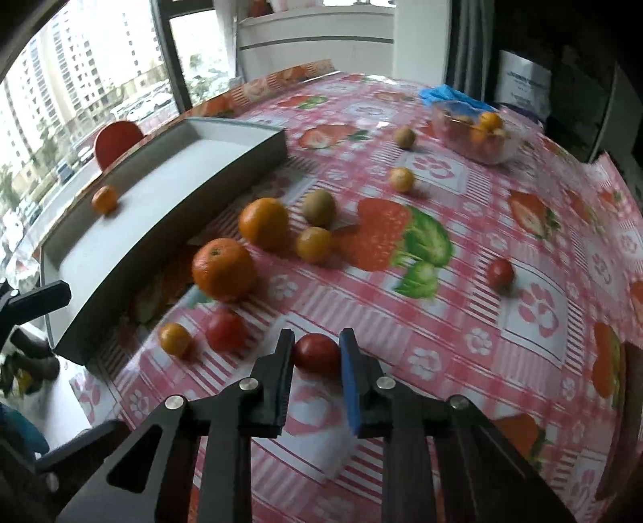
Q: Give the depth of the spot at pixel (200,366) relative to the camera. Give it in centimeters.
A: 13.0 centimeters
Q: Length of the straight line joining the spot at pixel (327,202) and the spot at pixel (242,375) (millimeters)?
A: 125 millimeters
